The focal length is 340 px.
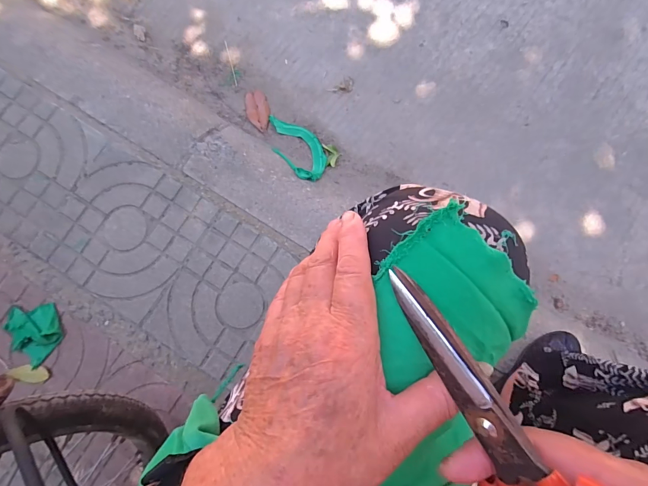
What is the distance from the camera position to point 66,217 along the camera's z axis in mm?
702

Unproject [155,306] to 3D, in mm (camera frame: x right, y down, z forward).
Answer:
(-341, 128, 682)

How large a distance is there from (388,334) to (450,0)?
0.973m

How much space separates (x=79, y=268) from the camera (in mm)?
690

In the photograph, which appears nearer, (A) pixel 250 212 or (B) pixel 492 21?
(A) pixel 250 212

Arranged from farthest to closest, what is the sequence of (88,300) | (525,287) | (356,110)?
1. (356,110)
2. (88,300)
3. (525,287)

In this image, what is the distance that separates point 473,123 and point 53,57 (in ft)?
3.233

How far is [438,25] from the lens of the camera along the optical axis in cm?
83.8

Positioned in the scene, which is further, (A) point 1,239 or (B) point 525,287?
(A) point 1,239

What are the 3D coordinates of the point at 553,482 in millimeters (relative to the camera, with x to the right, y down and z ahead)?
(97, 101, 142)

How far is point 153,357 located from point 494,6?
44.44 inches

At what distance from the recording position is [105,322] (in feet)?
2.214

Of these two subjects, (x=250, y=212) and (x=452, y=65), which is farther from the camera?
(x=452, y=65)

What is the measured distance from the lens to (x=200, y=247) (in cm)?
70.1

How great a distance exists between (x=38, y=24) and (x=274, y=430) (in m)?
1.100

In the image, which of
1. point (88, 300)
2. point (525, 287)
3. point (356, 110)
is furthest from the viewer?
point (356, 110)

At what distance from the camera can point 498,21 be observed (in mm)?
833

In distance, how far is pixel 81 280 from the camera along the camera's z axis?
68.4 cm

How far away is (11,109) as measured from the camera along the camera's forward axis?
2.395 feet

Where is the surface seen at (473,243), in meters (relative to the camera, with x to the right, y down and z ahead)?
(0.080, 0.000, 0.180)

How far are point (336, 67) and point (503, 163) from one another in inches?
18.41

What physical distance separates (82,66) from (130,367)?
0.659 metres

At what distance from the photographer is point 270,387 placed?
0.572 feet
